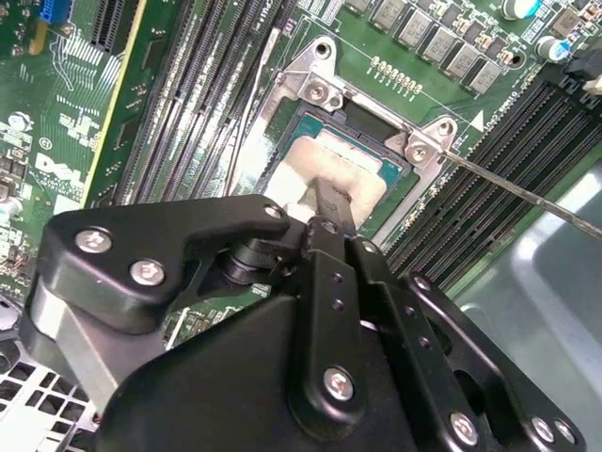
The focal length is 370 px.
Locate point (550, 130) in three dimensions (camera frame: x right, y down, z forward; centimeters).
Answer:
(10.0, -3.7, 14.7)

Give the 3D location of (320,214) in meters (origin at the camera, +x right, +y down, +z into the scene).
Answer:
(0.007, -0.003, 0.133)

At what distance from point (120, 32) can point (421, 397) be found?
0.142m

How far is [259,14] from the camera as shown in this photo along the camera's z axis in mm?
128

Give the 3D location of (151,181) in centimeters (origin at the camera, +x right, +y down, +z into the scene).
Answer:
(-6.4, -1.8, 16.0)

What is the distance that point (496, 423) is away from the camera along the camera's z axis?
92 mm

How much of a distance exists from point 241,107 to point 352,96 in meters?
0.043

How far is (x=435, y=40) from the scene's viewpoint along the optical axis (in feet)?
0.409

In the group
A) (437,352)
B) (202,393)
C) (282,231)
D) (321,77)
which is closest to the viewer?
(202,393)

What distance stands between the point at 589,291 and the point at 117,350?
0.155 m

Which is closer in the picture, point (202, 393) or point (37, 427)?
point (202, 393)

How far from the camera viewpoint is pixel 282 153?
15.1 cm

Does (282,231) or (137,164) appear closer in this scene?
(282,231)

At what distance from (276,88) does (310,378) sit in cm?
11.0

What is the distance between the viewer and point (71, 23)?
13.2 cm

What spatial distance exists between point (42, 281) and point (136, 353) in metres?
0.022

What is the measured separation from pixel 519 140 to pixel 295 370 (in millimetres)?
134

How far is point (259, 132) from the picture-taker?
0.149m

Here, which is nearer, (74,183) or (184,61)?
(184,61)

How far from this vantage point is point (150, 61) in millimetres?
122

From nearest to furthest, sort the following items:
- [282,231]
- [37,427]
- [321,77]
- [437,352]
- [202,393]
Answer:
[202,393], [437,352], [282,231], [321,77], [37,427]

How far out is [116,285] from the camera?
0.064m

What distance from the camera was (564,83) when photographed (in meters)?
0.123
